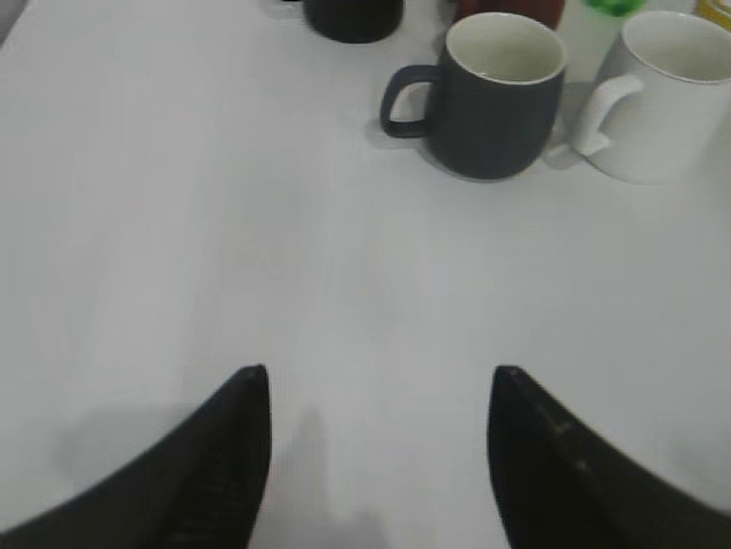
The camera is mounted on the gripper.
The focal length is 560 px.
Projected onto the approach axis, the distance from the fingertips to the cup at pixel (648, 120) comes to 11 inches.
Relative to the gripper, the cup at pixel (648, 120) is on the right.
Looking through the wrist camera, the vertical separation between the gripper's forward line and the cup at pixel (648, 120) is 1 inch up.
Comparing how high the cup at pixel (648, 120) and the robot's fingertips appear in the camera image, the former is higher.
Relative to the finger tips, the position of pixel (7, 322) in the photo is higher.
